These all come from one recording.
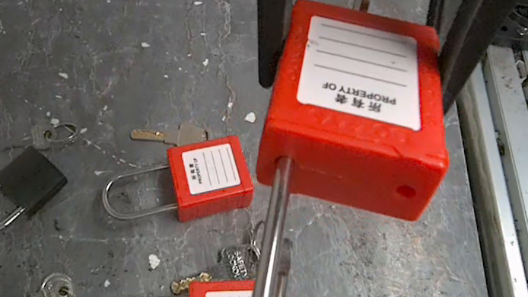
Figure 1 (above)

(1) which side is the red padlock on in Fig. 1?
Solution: right
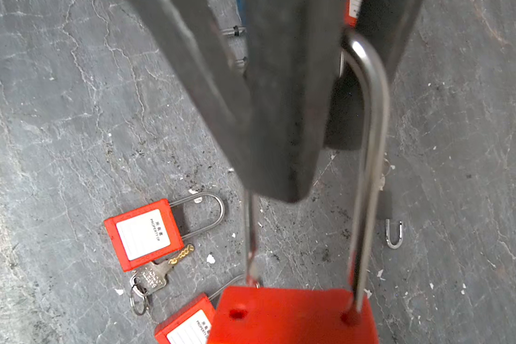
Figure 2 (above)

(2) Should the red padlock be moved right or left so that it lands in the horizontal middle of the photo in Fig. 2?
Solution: right
